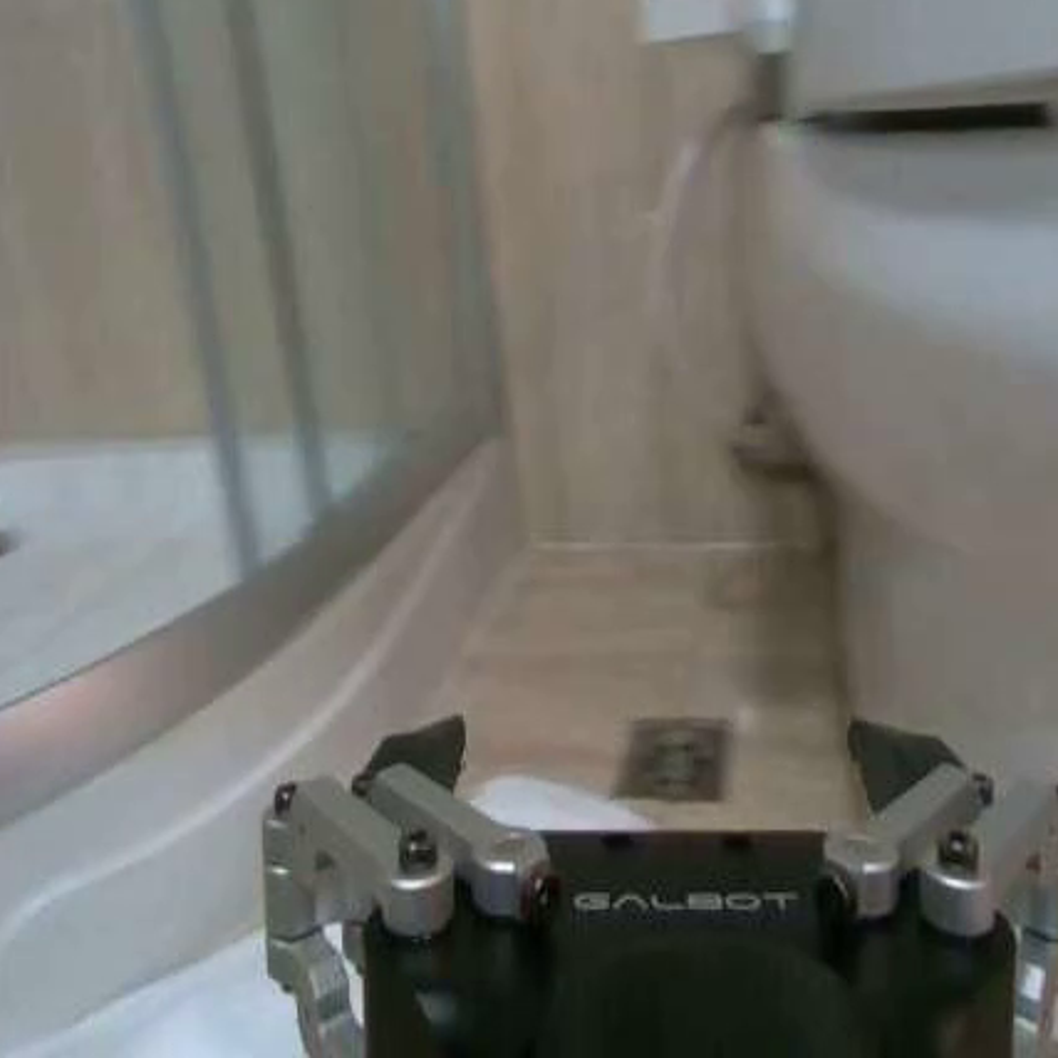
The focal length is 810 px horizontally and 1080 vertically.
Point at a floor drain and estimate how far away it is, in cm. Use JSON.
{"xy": [677, 756], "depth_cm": 79.7}
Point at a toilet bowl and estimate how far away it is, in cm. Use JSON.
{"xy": [1056, 367], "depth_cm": 33.0}
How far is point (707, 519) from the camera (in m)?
1.101
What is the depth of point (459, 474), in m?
1.004
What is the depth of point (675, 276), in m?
1.030
